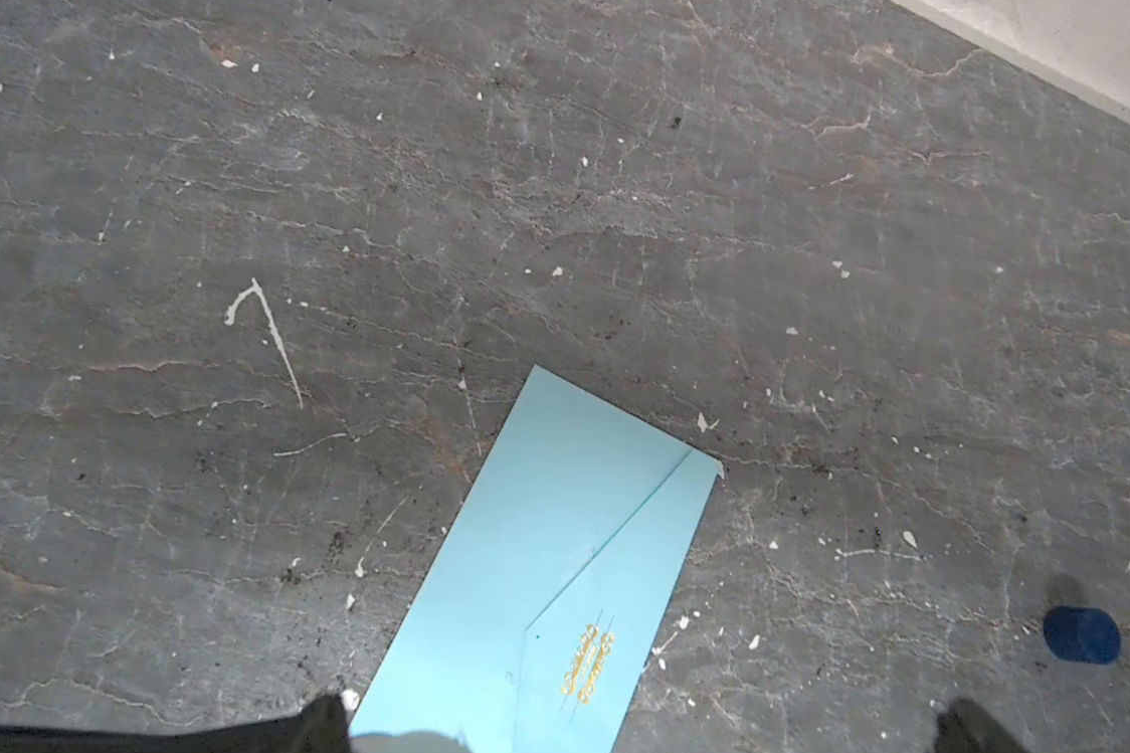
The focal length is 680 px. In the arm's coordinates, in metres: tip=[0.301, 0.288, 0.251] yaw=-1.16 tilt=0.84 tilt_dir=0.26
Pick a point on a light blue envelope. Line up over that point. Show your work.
Light blue envelope: pixel (519, 653)
Going straight down, the gripper lands at: (552, 648)
Error right in the picture ≈ -0.015 m
Error up in the picture ≈ -0.002 m
Picture right, in the arm's axes = (cos(yaw), sin(yaw)) = (cos(-1.16), sin(-1.16)) = (0.399, -0.917)
Picture up, in the arm's axes = (-sin(yaw), cos(yaw)) = (0.917, 0.399)
Move = error right * picture right + error up * picture up = -0.015 * (0.399, -0.917) + (-0.002) * (0.917, 0.399) = (-0.008, 0.013) m
New position = tip + move = (0.301, 0.288) + (-0.008, 0.013) = (0.293, 0.301) m
Length of the move = sqrt((-0.008)^2 + 0.013^2) = 0.015 m
Already lined up (within 0.02 m)? 0.015 < 0.02, so yes
